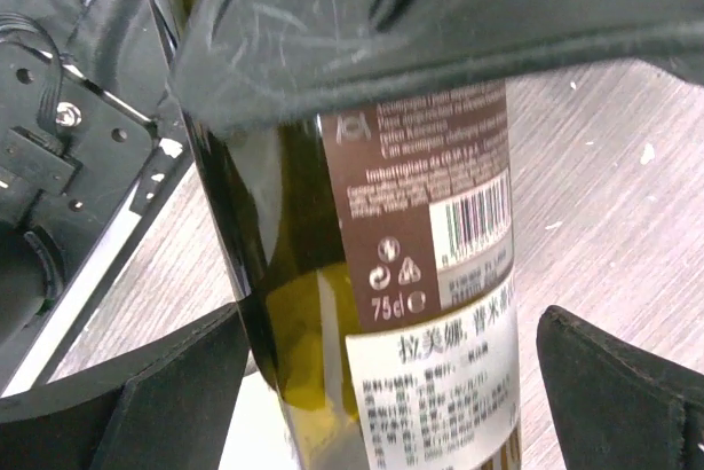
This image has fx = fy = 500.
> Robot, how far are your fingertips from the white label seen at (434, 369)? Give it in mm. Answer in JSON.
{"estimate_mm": 51}
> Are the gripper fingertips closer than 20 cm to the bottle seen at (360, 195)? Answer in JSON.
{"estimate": true}
